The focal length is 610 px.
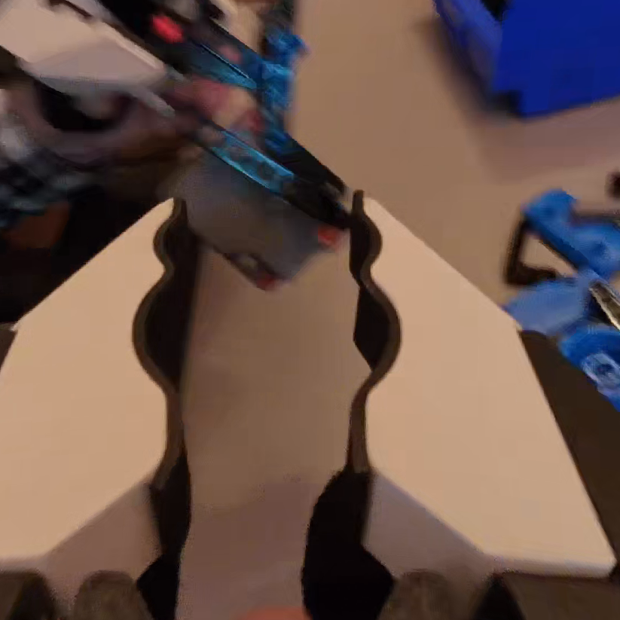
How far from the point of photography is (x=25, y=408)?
78 millimetres

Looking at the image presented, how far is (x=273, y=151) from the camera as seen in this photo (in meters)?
0.15

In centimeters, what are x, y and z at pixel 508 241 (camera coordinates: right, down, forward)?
(9.7, -3.7, 30.5)

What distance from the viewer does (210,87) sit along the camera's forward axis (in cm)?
16.0

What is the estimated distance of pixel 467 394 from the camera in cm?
8.4

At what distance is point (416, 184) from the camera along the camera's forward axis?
13.78 inches

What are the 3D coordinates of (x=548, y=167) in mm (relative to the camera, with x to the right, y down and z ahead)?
(129, -80, 334)

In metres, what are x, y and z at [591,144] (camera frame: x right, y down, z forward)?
(0.154, -0.094, 0.338)

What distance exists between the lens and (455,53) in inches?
17.16

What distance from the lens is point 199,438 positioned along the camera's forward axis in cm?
26.8

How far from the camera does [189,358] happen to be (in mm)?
299

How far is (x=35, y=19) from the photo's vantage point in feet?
0.61
